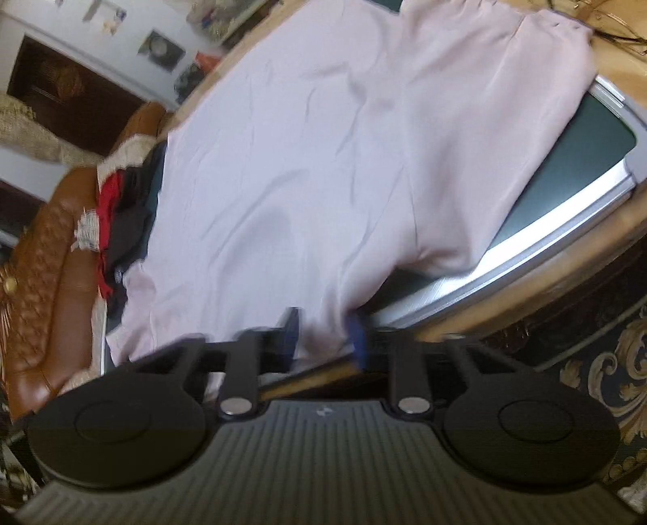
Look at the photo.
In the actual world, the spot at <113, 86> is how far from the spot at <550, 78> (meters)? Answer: about 2.427m
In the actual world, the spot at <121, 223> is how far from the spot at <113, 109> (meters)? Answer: about 1.979m
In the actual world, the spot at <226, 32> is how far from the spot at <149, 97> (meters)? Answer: about 0.761m
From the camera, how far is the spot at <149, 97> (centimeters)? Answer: about 173.7cm
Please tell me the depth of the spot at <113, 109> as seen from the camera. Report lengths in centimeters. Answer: about 164.2cm
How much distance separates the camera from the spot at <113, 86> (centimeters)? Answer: about 149.3cm
